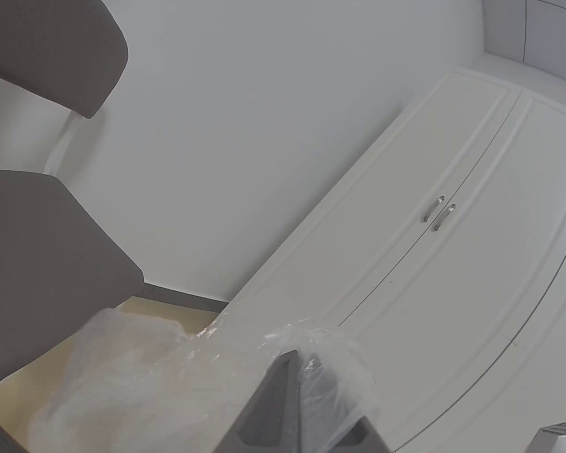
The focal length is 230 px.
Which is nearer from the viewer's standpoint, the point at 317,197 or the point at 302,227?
the point at 302,227

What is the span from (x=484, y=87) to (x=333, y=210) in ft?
2.847

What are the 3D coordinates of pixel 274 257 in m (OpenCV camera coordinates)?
(-0.035, 0.124, 0.932)

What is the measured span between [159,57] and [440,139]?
970 millimetres

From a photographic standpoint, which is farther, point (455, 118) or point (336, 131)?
point (336, 131)

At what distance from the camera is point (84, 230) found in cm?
39.0

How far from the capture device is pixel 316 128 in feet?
3.098

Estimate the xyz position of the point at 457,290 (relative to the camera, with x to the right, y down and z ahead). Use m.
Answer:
(0.485, 0.176, 0.528)

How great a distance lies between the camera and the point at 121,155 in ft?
2.052

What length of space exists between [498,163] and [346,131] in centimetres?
66.6

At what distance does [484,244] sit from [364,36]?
0.915 m

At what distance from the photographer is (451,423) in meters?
0.385

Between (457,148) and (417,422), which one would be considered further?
(457,148)

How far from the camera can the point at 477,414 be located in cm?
35.8

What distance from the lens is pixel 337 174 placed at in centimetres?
116.7

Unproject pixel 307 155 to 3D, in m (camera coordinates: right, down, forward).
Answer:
(0.108, -0.318, 1.007)

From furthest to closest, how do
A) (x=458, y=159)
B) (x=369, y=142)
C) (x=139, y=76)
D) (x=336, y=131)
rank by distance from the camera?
(x=369, y=142) → (x=336, y=131) → (x=458, y=159) → (x=139, y=76)

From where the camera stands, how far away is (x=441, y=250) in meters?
0.595

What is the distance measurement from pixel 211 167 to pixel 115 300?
0.584 m

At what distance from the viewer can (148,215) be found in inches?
30.65

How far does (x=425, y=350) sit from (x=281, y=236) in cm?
84.8

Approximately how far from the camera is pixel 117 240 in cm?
74.9

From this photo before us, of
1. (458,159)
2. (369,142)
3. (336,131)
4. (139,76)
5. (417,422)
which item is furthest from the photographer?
(369,142)
